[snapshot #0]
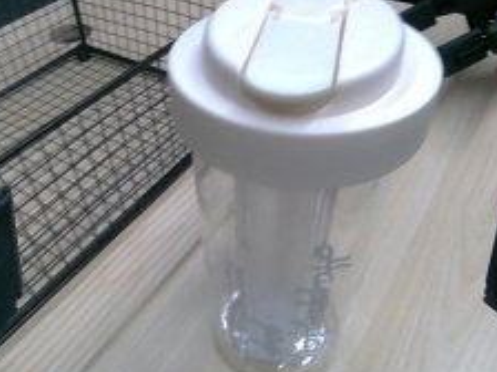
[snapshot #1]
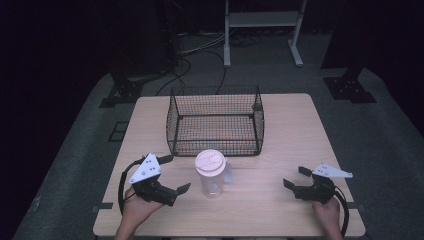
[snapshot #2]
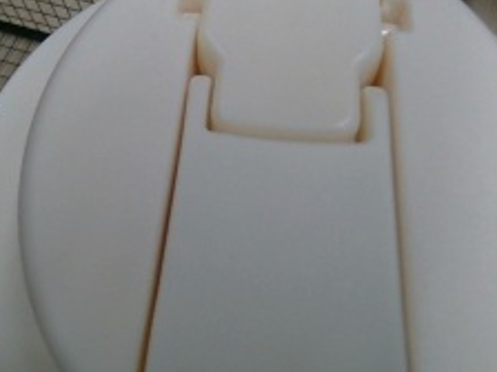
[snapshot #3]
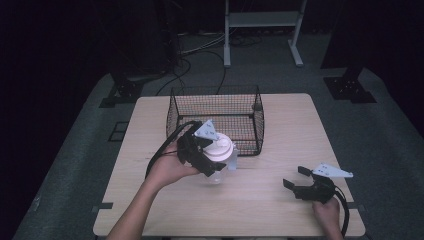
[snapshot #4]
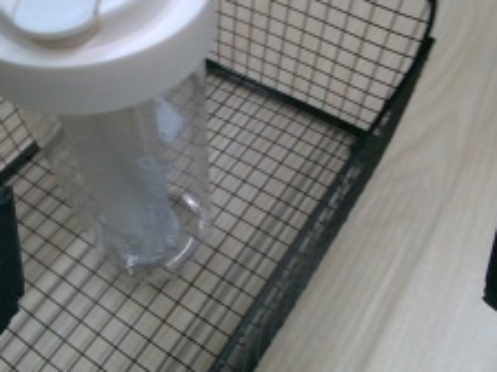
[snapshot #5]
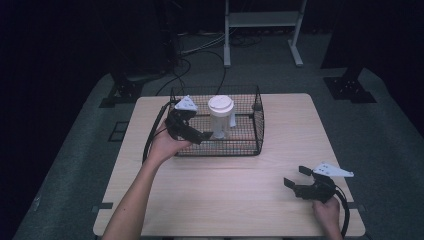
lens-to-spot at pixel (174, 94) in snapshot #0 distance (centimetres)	14.3
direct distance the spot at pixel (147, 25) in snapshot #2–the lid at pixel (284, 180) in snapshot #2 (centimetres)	3.2
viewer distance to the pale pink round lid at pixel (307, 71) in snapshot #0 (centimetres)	12.6
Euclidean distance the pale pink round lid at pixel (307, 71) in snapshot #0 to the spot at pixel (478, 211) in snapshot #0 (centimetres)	24.9
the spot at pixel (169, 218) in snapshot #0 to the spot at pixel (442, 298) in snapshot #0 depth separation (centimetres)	4.4
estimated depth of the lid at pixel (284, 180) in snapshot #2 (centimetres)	5.8
